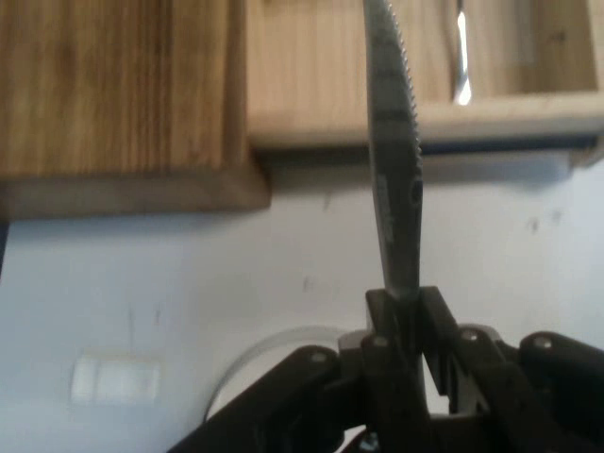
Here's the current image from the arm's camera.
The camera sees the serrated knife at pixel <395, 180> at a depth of 0.157 meters.
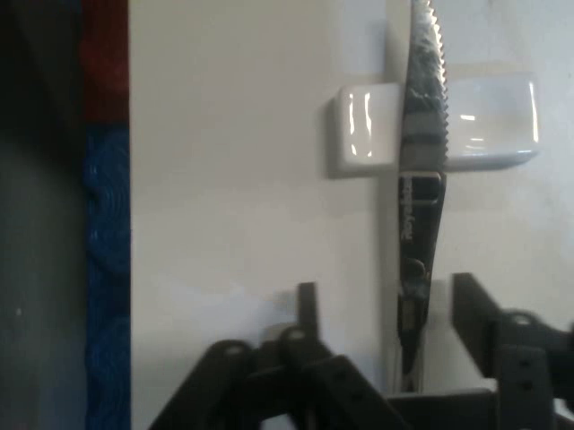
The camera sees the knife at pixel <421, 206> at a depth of 0.200 meters.
